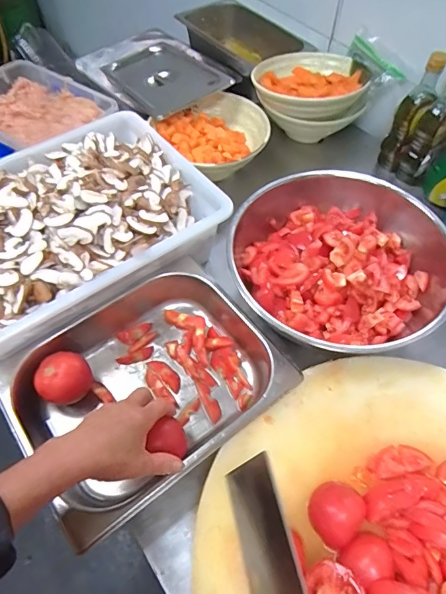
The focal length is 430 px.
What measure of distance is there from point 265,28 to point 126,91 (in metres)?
0.39

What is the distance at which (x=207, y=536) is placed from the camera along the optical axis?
0.45 meters

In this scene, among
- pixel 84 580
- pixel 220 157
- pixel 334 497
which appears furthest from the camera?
pixel 84 580

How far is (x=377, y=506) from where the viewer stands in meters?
0.45

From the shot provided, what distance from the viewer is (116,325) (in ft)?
2.18

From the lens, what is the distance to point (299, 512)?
1.529 feet

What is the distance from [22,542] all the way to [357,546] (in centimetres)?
109.5

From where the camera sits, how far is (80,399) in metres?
0.58

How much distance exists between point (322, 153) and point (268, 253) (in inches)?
16.16

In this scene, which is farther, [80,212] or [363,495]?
[80,212]

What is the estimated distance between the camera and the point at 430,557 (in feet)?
1.35

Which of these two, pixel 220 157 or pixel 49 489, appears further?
pixel 220 157

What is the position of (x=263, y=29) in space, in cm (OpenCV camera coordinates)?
(9.9, -65.1, 103.7)

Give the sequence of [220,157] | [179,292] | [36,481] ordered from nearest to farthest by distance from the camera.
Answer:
[36,481] < [179,292] < [220,157]

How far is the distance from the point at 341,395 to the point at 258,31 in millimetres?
936

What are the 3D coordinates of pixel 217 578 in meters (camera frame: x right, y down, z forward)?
(-0.006, 0.282, 0.428)

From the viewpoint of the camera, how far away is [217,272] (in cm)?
73.0

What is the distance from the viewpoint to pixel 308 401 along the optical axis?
0.53 meters

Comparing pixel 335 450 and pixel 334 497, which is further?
pixel 335 450

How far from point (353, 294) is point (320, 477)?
0.25 metres

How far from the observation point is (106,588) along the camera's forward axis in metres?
1.09

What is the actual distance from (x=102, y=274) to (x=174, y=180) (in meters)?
0.22

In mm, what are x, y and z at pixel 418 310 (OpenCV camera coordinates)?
(279, 19, 608)
